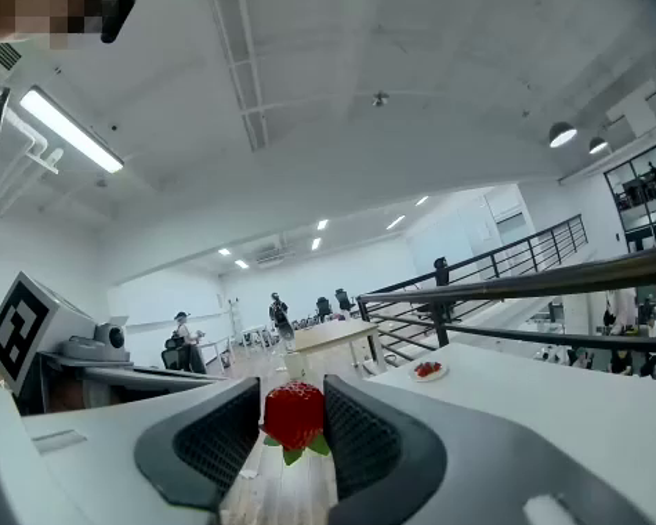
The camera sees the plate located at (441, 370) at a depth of 70 centimetres.
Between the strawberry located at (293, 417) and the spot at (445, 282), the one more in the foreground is the strawberry located at (293, 417).
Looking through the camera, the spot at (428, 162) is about 320 centimetres away.
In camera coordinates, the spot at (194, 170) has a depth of 256 centimetres.
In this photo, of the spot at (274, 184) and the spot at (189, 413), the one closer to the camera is the spot at (189, 413).
